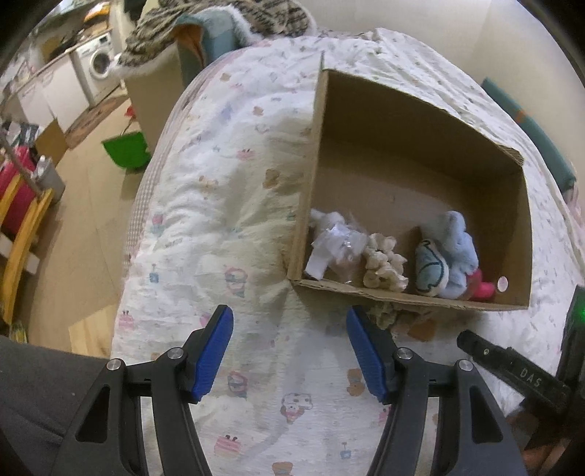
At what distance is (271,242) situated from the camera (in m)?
0.233

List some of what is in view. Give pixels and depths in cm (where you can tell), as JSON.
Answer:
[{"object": "open cardboard box", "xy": [409, 297]}, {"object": "pink toy", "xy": [482, 286], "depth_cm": 20.3}, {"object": "bed quilt", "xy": [219, 182], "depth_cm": 25.1}, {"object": "green bin", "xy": [128, 148], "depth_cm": 74.8}, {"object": "light blue plush", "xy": [449, 249], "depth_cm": 19.2}, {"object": "striped blanket", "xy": [274, 18]}]

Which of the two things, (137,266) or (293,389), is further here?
(137,266)

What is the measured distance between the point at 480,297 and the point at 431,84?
1006 millimetres

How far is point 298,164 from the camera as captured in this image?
280mm

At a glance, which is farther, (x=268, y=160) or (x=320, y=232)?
(x=268, y=160)

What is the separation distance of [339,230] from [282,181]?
10.5 centimetres

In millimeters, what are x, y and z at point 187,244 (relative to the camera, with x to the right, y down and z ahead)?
(-103, -4, 209)

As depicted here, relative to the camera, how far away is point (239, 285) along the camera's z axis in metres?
0.197

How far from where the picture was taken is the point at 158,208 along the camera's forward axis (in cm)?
23.6

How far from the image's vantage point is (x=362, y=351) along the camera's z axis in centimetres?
9.0

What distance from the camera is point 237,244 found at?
22.9 cm

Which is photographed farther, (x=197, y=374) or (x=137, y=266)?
(x=137, y=266)

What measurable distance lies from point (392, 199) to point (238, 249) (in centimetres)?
18.8

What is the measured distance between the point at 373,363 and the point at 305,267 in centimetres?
13.6

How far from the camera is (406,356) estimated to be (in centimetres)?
7.1

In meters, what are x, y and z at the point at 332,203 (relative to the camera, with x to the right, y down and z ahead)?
(0.047, -0.051, 0.243)

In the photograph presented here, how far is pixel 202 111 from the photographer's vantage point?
27.5cm
